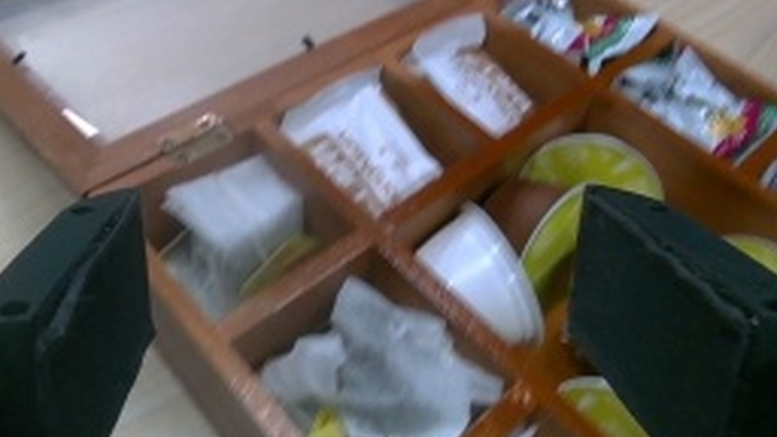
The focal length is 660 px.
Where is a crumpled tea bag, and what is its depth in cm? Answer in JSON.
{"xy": [383, 377], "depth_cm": 17.9}
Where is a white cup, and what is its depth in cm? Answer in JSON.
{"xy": [481, 271], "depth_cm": 20.7}
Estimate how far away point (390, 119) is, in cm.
25.7
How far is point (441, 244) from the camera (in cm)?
21.9
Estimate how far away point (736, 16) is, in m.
0.416
